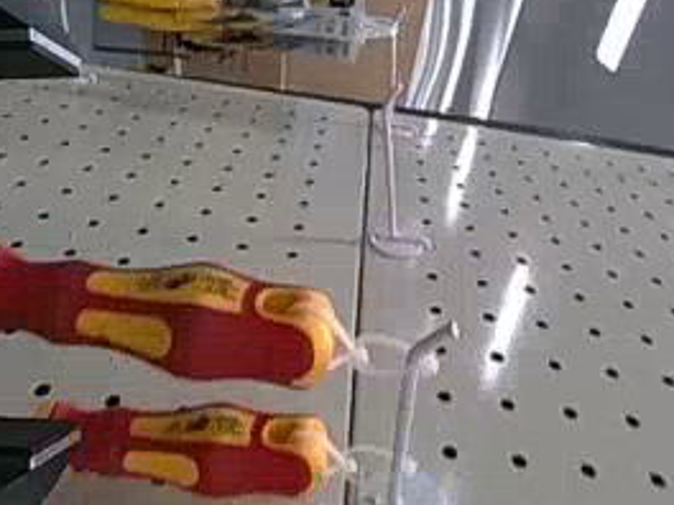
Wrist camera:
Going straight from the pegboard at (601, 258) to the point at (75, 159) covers 35.6 centimetres.
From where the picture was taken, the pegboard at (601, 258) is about 36.1 centimetres away.
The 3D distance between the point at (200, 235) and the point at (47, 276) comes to 18.2 centimetres.
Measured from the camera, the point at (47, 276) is 13.8 centimetres away.
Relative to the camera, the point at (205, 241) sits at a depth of 31.6 centimetres.
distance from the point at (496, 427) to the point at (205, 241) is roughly 18.2 centimetres
